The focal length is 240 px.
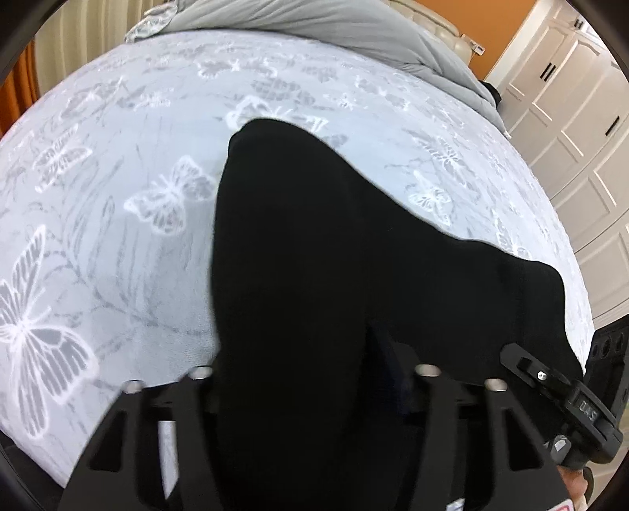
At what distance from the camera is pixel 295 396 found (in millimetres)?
82

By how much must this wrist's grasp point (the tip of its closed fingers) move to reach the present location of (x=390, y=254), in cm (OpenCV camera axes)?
(5.3, -4.2, 3.6)

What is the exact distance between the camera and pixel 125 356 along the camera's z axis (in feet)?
0.32

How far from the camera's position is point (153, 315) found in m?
0.12

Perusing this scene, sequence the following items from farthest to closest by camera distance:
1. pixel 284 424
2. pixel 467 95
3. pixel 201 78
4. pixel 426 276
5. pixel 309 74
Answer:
1. pixel 467 95
2. pixel 309 74
3. pixel 201 78
4. pixel 426 276
5. pixel 284 424

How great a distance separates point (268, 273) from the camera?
10.6 centimetres

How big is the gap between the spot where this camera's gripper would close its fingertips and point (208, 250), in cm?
8.1

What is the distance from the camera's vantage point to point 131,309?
0.364 feet

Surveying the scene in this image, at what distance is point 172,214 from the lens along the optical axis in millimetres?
147

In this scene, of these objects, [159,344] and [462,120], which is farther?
[462,120]

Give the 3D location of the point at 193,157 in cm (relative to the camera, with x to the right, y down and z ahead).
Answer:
(-10.5, -9.1, 17.5)

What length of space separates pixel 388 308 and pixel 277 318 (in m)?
0.08

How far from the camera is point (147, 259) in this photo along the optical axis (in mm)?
127

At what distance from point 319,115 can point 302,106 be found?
0.03 meters

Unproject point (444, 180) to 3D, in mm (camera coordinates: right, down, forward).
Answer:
(169, -110, 275)

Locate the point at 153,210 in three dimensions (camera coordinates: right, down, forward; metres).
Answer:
(-0.116, -0.038, 0.143)

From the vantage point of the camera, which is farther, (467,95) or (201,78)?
(467,95)

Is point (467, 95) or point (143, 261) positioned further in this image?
point (467, 95)

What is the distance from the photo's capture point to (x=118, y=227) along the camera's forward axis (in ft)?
0.42

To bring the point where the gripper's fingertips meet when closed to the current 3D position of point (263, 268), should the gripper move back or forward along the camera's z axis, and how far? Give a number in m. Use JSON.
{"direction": "back", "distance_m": 0.024}

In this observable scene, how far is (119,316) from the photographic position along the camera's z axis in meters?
0.11

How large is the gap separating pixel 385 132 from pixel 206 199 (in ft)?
0.83

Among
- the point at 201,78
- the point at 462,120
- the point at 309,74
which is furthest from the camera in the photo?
the point at 462,120

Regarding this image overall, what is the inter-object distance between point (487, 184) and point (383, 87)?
307 mm

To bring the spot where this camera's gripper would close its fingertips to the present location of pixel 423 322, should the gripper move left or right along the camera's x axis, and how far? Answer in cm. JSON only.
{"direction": "right", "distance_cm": 7.3}

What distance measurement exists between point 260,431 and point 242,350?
1.28 inches

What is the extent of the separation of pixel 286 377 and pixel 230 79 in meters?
0.38
